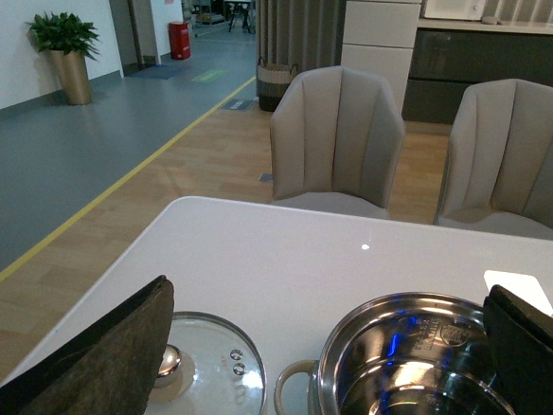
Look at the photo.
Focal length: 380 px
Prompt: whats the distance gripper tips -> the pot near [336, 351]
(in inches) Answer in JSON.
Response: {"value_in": 10.6}

